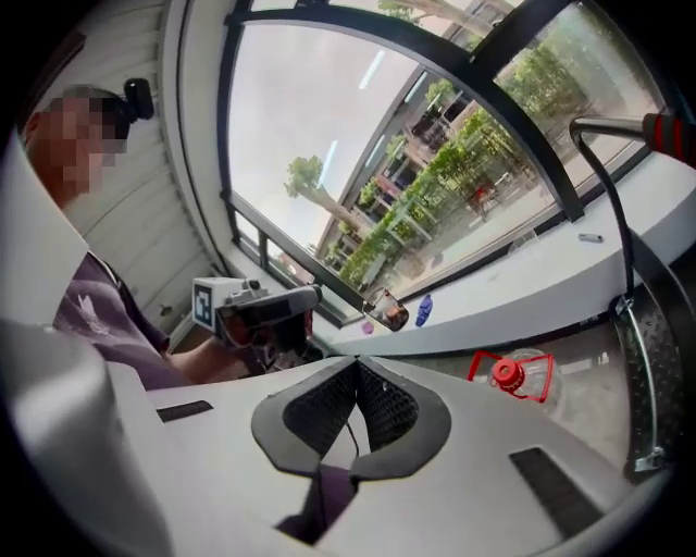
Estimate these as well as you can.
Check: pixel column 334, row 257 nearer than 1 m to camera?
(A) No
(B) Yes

A

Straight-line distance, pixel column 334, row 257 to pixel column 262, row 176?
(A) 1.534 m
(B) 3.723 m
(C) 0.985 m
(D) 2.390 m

C

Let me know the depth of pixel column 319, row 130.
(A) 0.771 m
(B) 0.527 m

A

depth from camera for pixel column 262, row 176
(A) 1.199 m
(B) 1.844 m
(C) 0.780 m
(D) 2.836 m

A

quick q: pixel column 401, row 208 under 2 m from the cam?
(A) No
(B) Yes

B

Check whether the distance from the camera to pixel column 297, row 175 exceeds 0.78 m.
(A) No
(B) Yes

B

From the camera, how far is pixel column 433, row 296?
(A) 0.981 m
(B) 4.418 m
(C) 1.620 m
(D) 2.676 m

A

